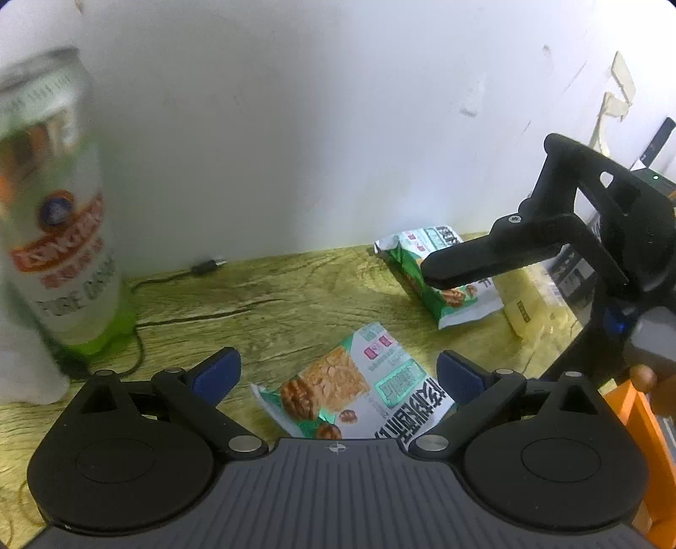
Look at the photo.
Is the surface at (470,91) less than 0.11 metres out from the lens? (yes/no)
no
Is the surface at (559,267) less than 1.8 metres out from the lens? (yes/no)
yes
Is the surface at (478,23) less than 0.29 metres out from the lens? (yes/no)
yes
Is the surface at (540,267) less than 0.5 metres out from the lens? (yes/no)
yes
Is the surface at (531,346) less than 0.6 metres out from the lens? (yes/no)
yes
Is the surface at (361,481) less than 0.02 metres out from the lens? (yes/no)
no
